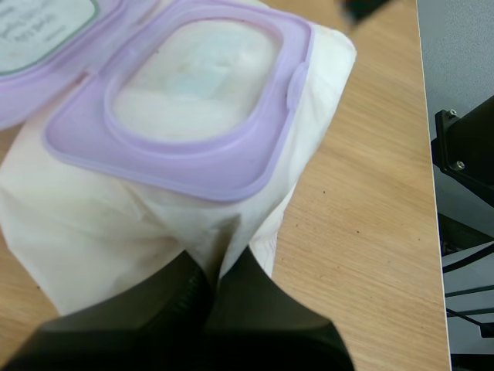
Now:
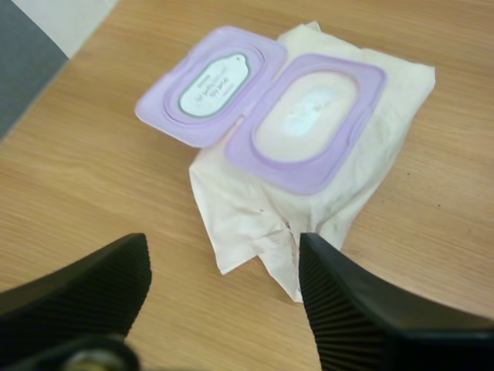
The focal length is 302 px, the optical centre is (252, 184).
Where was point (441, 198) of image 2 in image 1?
[359, 222]
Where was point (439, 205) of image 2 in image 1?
[358, 232]
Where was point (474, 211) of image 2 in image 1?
[391, 239]
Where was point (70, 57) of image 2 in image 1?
out of view
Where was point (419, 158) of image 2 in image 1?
[334, 174]
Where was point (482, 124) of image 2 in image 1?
[387, 145]
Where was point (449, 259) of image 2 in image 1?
[374, 299]
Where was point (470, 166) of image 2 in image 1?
[382, 188]
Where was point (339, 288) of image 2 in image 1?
on the gripper
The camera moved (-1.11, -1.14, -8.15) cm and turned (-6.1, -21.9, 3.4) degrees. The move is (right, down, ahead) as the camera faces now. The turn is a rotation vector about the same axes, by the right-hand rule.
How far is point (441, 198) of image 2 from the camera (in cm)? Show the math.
In image 1: (359, 222)
Lens distortion: small
Without the rotation = (359, 222) rotated by (6.1, 21.9, -3.4) degrees = (519, 183)
Shift in x = 519 - 441 = 78 px
Pixels from centre = 519 - 252 = 267 px
Depth = (focal length × move right - pixels from centre × move ahead) / shift = (302 × (-1.11) - 267 × (-8.15)) / 78 = (-335.22 - (-2176.05)) / 78 = 1840.83 / 78 = 23.6 cm
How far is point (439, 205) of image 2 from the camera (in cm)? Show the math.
In image 1: (358, 232)
Lens distortion: small
Without the rotation = (358, 232) rotated by (6.1, 21.9, -3.4) degrees = (517, 195)
Shift in x = 517 - 439 = 78 px
Pixels from centre = 517 - 252 = 265 px
Depth = (focal length × move right - pixels from centre × move ahead) / shift = (302 × (-1.11) - 265 × (-8.15)) / 78 = (-335.22 - (-2159.75)) / 78 = 1824.53 / 78 = 23.4 cm
